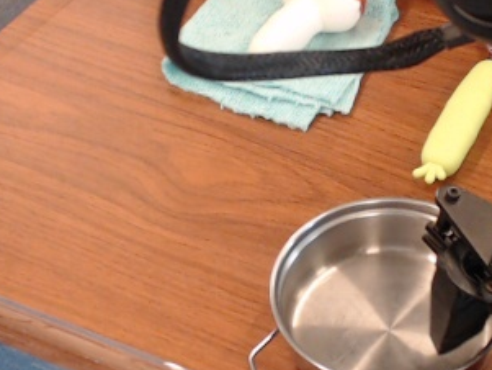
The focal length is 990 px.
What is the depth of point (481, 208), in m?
0.37
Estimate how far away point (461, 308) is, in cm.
38.6
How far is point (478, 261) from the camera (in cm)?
37.4
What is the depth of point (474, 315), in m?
0.40
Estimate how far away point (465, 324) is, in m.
0.40
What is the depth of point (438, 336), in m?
0.40
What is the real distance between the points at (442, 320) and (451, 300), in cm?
1.5
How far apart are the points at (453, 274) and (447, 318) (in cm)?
2.3
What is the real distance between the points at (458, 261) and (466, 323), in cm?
3.9
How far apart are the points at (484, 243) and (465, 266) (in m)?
0.01
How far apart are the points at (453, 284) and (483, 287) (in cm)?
1.2
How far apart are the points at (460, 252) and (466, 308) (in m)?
0.03
